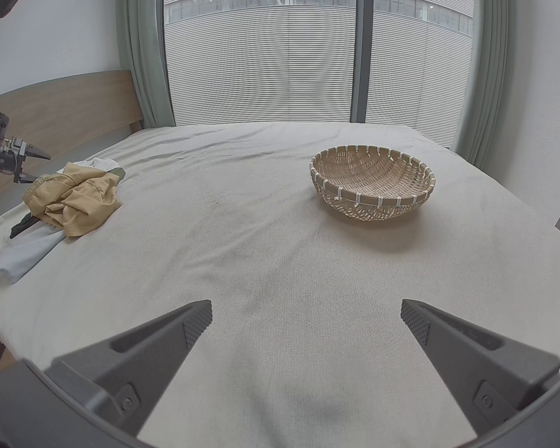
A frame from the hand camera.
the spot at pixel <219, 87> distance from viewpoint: 128.1 centimetres.
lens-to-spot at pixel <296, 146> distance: 76.7 centimetres.
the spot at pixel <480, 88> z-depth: 79.6 centimetres.
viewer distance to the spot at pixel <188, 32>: 104.7 centimetres.
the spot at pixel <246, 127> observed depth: 114.1 centimetres.
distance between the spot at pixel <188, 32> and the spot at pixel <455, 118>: 209.9 centimetres.
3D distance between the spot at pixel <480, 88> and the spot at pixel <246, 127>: 161.2 centimetres.
